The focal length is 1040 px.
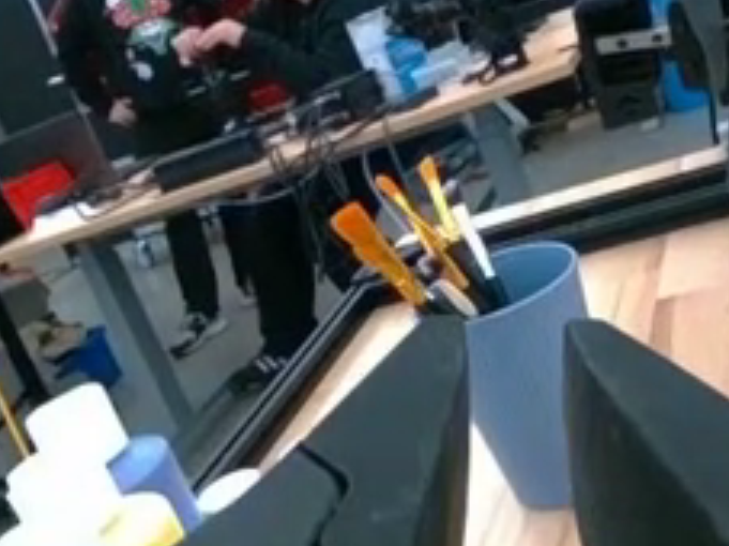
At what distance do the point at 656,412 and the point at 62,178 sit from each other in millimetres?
2975

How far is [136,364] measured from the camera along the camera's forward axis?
10.729 ft

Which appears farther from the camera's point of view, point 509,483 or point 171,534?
point 509,483

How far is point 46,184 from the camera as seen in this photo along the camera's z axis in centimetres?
286.5

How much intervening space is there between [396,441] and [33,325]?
11.655 ft

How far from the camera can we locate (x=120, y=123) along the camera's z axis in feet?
10.657

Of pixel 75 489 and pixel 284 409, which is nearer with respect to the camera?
pixel 75 489

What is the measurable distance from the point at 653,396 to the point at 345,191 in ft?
8.042

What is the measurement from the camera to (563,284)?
0.456m

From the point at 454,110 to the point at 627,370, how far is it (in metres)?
2.101

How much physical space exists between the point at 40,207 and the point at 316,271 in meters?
0.827

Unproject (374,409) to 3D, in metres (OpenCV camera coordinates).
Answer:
(0.001, 0.011, 0.083)

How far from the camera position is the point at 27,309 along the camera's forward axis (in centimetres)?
341.4

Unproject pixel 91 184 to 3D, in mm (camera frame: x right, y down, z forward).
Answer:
(-757, -250, 2933)

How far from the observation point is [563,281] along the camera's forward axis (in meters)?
0.456

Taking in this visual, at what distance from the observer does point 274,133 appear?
96.67 inches

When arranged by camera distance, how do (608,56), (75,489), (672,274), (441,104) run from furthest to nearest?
(441,104) → (672,274) → (608,56) → (75,489)

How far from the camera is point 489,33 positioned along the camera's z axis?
2242 millimetres

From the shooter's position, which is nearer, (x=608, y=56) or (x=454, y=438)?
(x=454, y=438)

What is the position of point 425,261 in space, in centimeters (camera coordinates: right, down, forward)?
(2.8, -0.6, 47.0)

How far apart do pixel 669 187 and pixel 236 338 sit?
3.037 meters

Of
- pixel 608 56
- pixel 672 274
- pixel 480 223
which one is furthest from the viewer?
pixel 480 223

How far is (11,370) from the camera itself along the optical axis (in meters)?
3.255
